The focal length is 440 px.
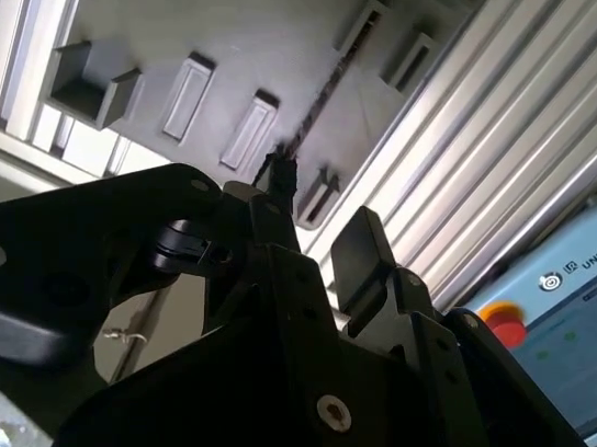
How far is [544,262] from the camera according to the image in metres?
0.319

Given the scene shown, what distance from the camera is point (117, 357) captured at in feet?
1.591

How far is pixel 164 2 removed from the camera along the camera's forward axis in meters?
0.261

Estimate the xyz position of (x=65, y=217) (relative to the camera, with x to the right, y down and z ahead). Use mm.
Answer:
(-42, -1, 79)

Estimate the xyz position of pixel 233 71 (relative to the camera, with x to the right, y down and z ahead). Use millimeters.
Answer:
(-42, -98, 279)

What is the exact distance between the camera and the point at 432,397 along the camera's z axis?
0.075 m

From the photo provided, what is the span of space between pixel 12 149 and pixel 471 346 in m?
0.338

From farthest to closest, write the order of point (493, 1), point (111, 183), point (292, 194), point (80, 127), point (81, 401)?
1. point (80, 127)
2. point (493, 1)
3. point (292, 194)
4. point (111, 183)
5. point (81, 401)

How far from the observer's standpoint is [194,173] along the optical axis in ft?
0.359

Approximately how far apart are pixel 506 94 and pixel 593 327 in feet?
0.695

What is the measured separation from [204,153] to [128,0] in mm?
104

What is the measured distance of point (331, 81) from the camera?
11.10 inches

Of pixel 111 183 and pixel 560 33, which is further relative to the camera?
pixel 560 33

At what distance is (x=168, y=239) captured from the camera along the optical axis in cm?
9.8

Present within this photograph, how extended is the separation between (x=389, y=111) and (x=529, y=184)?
126 mm

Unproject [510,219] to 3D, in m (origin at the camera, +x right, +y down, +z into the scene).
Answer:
(0.167, -0.003, 0.338)

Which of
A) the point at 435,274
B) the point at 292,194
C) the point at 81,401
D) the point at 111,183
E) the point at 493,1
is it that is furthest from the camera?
the point at 435,274

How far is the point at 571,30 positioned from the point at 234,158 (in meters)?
0.234

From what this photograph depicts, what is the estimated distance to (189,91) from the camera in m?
0.282

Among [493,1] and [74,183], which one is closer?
[493,1]

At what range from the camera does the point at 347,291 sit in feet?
0.426

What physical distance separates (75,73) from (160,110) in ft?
0.179

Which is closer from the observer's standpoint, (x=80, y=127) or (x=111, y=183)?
(x=111, y=183)
